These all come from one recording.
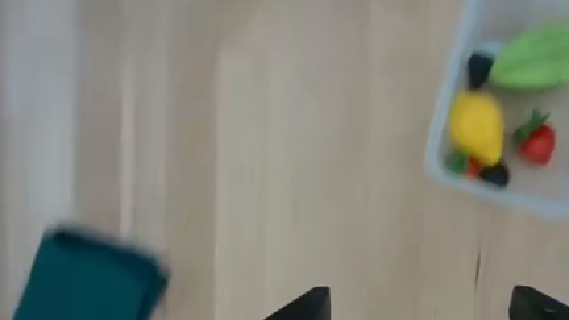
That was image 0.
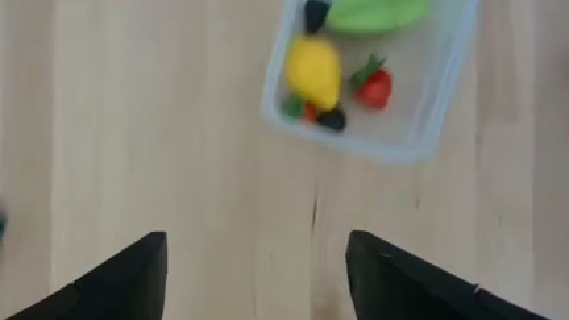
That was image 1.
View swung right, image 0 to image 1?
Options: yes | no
yes
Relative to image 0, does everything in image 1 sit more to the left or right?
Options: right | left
left
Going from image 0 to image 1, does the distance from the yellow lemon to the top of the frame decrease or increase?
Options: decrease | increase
decrease
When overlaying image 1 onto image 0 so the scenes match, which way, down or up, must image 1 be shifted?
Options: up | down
down
